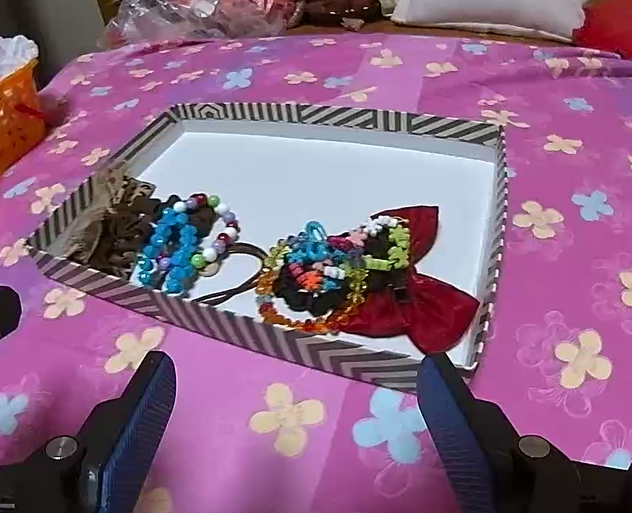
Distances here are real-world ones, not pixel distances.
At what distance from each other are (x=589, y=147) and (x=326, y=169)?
0.857 feet

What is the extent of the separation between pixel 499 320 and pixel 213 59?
0.622 metres

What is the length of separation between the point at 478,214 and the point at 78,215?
0.324 meters

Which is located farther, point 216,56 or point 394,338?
point 216,56

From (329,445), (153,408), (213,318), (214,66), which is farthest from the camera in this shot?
(214,66)

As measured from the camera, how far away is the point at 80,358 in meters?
0.251

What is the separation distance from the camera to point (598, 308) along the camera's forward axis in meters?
0.230

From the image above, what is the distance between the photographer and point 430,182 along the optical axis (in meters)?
0.334

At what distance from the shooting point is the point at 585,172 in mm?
329

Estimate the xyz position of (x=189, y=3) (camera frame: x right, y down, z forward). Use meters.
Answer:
(-0.285, -0.590, 0.860)

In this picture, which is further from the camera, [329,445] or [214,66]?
[214,66]

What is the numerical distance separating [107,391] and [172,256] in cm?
10.5

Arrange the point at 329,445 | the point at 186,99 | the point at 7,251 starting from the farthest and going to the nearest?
the point at 186,99 > the point at 7,251 > the point at 329,445

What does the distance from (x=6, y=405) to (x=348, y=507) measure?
0.226 metres

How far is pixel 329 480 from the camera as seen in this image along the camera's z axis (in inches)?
7.30

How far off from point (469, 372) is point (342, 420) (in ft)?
0.224

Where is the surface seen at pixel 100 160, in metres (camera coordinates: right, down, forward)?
(-0.247, -0.111, 0.450)

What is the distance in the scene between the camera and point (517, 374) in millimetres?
211

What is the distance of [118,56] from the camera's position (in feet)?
2.422

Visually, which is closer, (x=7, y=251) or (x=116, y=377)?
(x=116, y=377)

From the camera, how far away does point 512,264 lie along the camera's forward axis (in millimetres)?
266

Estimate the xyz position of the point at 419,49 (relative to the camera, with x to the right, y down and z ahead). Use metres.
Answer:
(0.149, -0.289, 0.554)

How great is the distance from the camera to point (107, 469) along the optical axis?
6.7 cm
